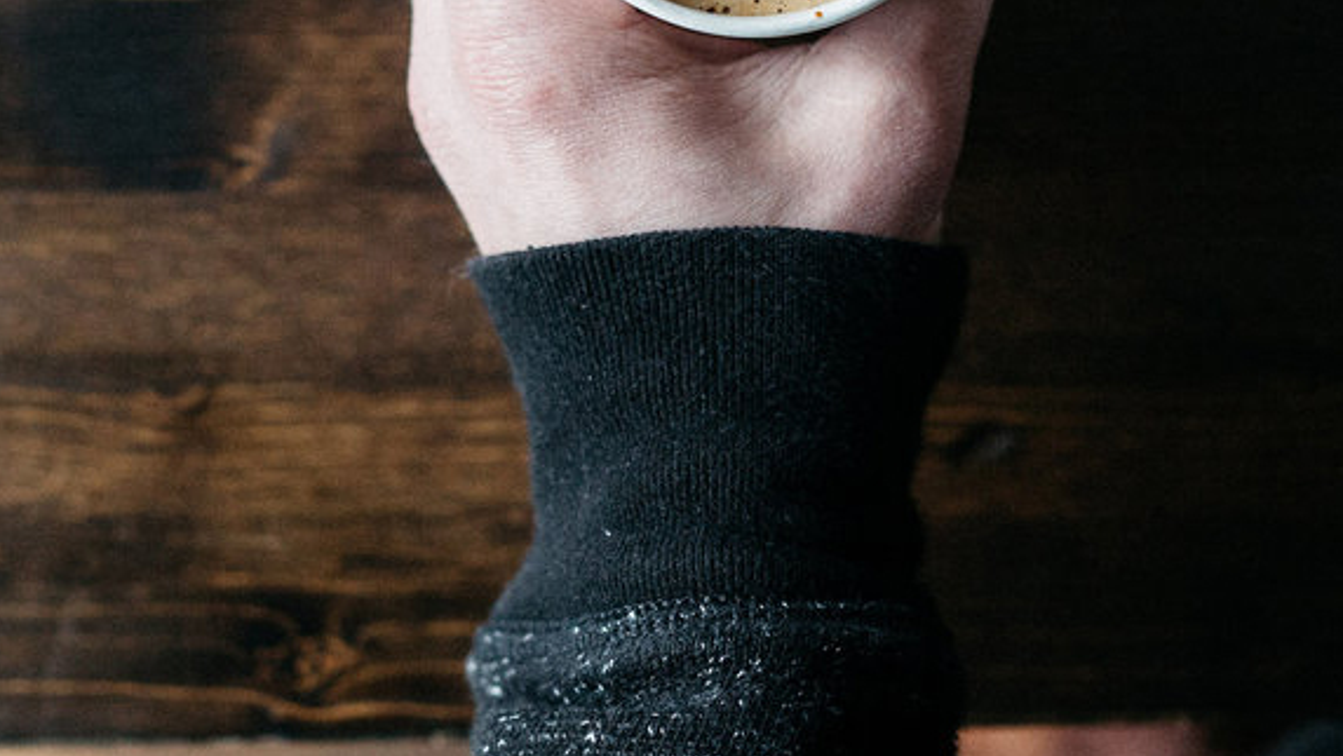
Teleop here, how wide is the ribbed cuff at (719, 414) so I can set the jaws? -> About 8.1 cm, judging by the image.
